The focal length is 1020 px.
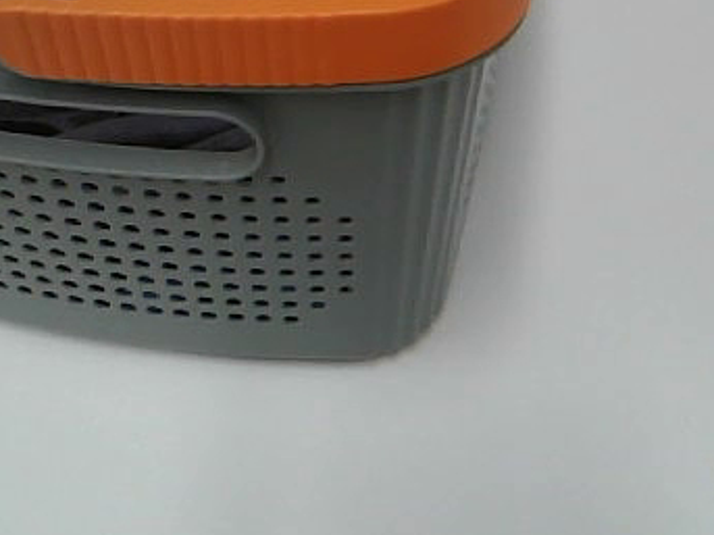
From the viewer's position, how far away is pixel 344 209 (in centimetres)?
32.6

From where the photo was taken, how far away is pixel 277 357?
408mm

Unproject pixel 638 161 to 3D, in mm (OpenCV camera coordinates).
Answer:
(131, -50, 483)

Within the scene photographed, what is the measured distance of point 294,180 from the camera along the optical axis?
0.31 meters

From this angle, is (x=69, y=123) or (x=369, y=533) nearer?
(x=69, y=123)

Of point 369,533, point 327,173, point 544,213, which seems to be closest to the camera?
point 327,173

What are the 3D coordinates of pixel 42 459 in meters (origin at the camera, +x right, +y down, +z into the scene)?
(-0.119, 0.072, 0.392)

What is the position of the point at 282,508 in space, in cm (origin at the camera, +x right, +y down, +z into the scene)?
(-2.7, 8.7, 38.1)

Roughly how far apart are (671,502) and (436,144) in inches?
6.61

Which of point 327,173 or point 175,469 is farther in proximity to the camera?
point 175,469

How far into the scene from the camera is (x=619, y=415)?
15.93 inches

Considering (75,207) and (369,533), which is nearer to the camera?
(75,207)

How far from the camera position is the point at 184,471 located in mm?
390

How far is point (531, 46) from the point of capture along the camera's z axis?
0.53 meters

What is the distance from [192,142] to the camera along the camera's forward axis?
31.4 cm

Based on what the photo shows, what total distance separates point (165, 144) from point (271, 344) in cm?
10.8

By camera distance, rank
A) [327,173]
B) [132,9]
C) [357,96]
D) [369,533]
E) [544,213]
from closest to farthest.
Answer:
[132,9] < [357,96] < [327,173] < [369,533] < [544,213]

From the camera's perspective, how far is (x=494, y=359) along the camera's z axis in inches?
16.49

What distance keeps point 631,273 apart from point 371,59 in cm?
22.3

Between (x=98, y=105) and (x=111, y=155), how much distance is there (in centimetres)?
3.2

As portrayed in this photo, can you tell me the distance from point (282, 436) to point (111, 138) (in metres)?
0.14

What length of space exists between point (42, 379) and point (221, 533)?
99 mm

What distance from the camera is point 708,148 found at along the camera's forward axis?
488mm
